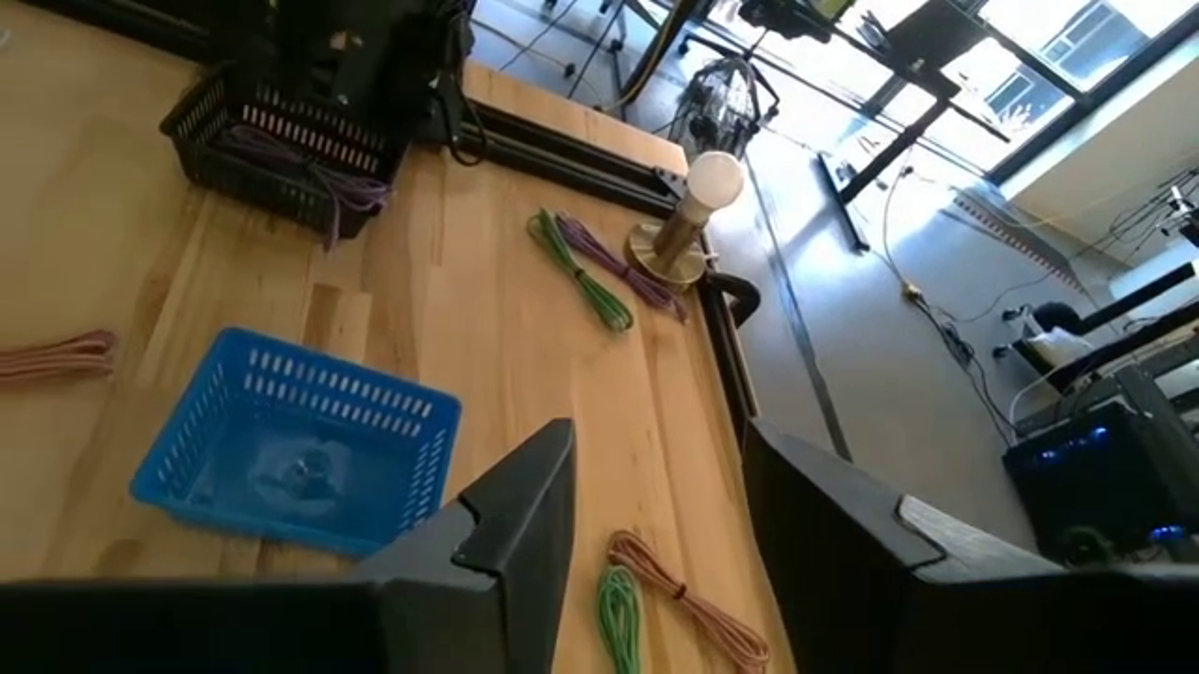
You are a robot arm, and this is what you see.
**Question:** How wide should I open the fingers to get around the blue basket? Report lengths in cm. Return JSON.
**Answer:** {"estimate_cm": 15.4}

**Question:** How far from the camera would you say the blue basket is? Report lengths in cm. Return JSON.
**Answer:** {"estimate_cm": 40.4}

